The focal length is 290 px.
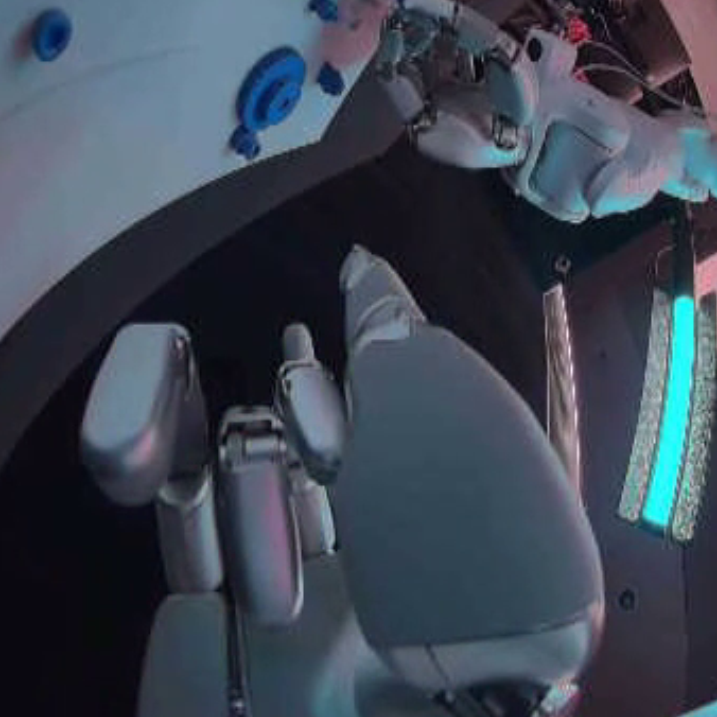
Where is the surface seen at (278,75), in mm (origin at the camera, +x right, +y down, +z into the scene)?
(-60, -163, 166)

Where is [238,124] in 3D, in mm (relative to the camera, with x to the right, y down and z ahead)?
(-97, -150, 192)

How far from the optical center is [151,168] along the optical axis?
0.15 meters

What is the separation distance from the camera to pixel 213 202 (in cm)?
26.7

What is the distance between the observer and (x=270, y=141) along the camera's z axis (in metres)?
0.25

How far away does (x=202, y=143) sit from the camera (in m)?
0.17

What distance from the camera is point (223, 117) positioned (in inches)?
6.80

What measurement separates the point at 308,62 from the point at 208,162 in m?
0.11

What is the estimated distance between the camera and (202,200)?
247mm

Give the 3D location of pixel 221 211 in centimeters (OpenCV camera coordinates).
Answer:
(-15.8, -13.6, 29.5)

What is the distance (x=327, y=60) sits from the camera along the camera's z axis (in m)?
0.21

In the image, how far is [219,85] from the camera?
0.477 feet

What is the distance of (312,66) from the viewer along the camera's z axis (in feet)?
0.67
